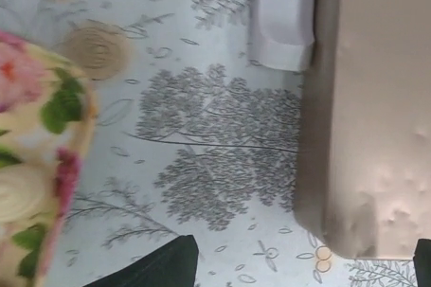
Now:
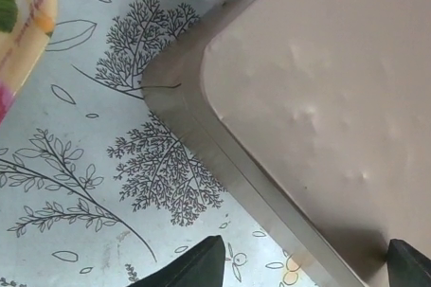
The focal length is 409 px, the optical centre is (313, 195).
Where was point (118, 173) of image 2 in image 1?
[164, 198]
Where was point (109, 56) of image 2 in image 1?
[143, 118]
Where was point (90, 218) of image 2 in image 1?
[151, 232]
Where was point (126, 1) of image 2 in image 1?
[147, 78]
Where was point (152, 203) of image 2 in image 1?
[192, 216]
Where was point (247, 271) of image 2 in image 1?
[281, 262]
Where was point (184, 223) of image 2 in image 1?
[219, 228]
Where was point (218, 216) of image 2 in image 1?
[246, 220]
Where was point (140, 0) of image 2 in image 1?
[156, 74]
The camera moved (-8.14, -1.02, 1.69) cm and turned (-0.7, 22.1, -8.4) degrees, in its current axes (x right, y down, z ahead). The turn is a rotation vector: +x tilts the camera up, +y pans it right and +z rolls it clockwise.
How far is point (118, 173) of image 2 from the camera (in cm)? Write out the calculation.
Same point in image 1: (164, 198)
Lens distortion: small
With the camera's turn undone = (164, 198) rotated by (0.7, -22.1, 8.4) degrees = (-54, 152)
Disparity in x = -54 − 118 = -172 px
Pixels from centre = -54 − 313 = -367 px
Depth = (focal length × move right − pixels from centre × move ahead) ÷ disparity = (409 × (-8.14) − (-367) × 1.69) ÷ (-172) = (-3329.26 − (-620.23)) ÷ (-172) = -2709.03 ÷ (-172) = 15.8 cm
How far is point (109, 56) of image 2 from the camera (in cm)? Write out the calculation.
Same point in image 1: (143, 118)
Lens distortion: small
With the camera's turn undone = (143, 118) rotated by (0.7, -22.1, 8.4) degrees = (-72, 45)
Disparity in x = -72 − 109 = -181 px
Pixels from centre = -72 − 313 = -385 px
Depth = (focal length × move right − pixels from centre × move ahead) ÷ disparity = (409 × (-8.14) − (-385) × 1.69) ÷ (-181) = (-3329.26 − (-650.65)) ÷ (-181) = -2678.61 ÷ (-181) = 14.8 cm
